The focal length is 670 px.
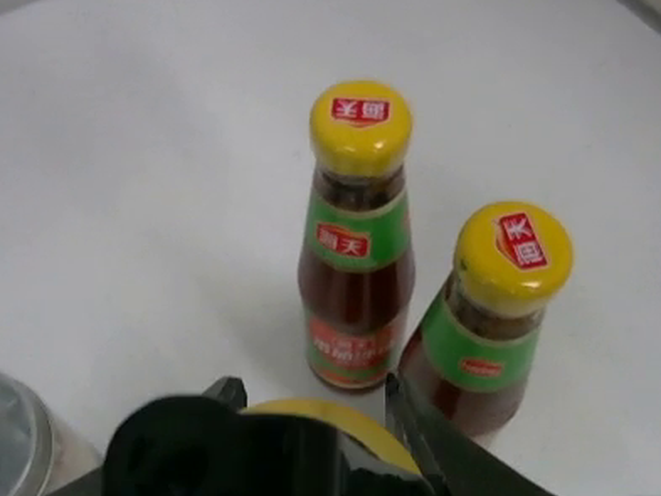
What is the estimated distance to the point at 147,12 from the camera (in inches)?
21.02

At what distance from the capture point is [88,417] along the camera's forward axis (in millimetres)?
354

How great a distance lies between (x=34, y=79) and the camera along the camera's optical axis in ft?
1.623

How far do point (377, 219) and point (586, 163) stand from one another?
264 millimetres

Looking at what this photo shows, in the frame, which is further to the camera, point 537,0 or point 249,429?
point 537,0

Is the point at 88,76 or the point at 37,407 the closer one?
the point at 37,407

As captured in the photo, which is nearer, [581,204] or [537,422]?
[537,422]

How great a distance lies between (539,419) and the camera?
0.349 metres

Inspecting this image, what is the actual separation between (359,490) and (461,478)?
0.015m

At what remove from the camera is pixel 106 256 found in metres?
0.410

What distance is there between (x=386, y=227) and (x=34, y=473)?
14.0cm

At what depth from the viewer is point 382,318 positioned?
284 mm

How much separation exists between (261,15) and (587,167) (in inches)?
10.66

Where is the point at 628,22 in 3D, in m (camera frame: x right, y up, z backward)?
(0.229, 0.173, -0.521)

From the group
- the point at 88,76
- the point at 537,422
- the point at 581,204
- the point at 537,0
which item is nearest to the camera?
the point at 537,422

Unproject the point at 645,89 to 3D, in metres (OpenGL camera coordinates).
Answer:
(0.226, 0.113, -0.482)

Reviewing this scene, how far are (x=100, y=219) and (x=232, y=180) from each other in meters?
0.088

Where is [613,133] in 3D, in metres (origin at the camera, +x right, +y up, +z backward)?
(0.194, 0.078, -0.459)

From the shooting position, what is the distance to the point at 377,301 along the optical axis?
273mm

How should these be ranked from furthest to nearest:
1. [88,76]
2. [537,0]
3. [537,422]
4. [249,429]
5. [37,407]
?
[537,0] → [88,76] → [537,422] → [37,407] → [249,429]

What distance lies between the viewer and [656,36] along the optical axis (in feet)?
1.680

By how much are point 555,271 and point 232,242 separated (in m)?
0.262

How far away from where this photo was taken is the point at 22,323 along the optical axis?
0.386 m
